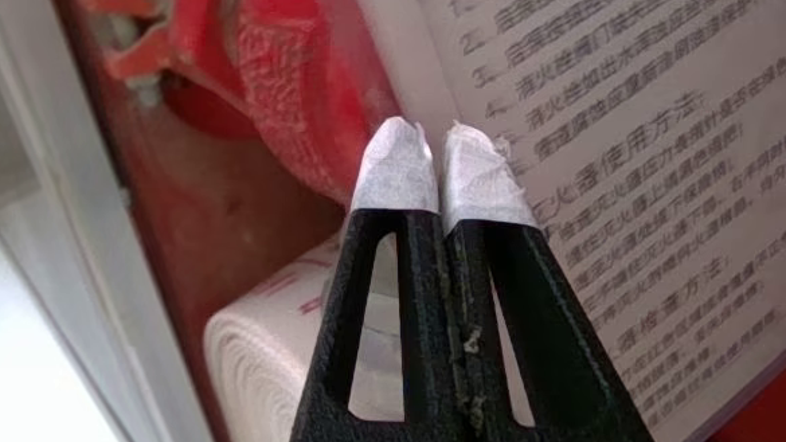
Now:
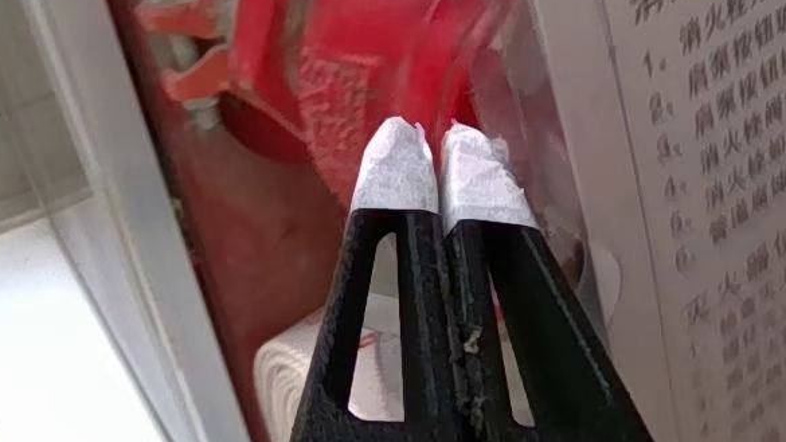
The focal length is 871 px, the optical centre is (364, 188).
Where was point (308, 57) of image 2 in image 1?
[246, 25]
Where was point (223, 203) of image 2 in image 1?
[168, 180]
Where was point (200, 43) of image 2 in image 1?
[141, 22]
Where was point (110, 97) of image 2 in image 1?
[53, 78]
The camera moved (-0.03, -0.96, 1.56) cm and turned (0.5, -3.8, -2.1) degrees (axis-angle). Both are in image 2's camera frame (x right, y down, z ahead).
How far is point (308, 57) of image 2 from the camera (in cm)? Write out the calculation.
Match in image 1: (246, 25)
Lens distortion: small
Corrected for the turn = (246, 25) rotated by (-0.5, 3.8, 2.1) degrees = (310, 31)
Disparity in y = 31 − 57 = -26 px
Pixels from centre = 31 − 188 = -157 px
Depth = (focal length × move down − pixels from centre × move ahead) / disparity = (871 × (-0.96) − (-157) × 1.56) / (-26) = (-836.16 − (-244.92)) / (-26) = -591.24 / (-26) = 22.7 cm
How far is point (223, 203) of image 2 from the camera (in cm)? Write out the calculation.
Match in image 1: (168, 180)
Lens distortion: small
Corrected for the turn = (168, 180) rotated by (-0.5, 3.8, 2.1) degrees = (228, 182)
Disparity in y = 182 − 203 = -21 px
Pixels from centre = 182 − 188 = -6 px
Depth = (focal length × move down − pixels from centre × move ahead) / disparity = (871 × (-0.96) − (-6) × 1.56) / (-21) = (-836.16 − (-9.36)) / (-21) = -826.8 / (-21) = 39.4 cm
